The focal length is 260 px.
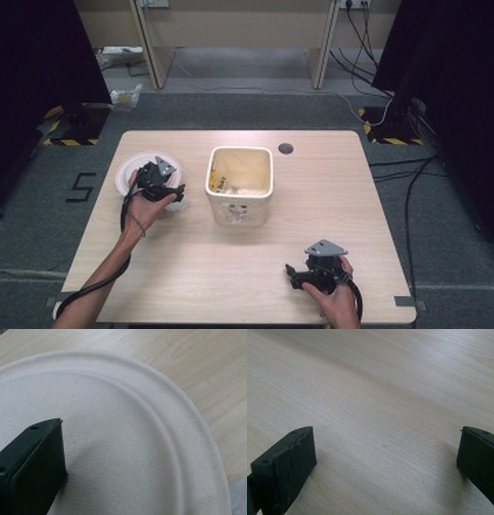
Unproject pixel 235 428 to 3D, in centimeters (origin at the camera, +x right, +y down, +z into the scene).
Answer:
(7.0, 0.4, 15.9)

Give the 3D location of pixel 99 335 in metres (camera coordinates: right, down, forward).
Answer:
(-0.022, -0.081, 0.246)

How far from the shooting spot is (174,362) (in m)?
0.200

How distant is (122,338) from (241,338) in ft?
0.331

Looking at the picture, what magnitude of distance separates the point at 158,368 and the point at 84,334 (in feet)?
0.306

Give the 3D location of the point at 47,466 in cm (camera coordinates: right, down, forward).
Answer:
(-2.4, 1.4, 8.4)

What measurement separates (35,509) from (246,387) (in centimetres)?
14.9

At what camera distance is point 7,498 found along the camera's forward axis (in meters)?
0.066

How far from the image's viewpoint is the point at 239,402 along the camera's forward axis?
166 mm

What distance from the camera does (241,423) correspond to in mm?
159

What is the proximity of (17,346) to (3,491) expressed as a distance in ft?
0.837

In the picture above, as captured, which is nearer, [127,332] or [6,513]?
[6,513]

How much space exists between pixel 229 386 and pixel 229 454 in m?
0.049

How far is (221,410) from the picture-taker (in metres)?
0.168

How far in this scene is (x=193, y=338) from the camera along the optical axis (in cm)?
20.4

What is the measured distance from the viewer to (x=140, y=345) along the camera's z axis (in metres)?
0.221

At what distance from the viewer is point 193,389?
182 millimetres

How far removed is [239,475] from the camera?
146 millimetres

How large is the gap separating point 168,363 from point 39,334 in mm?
155
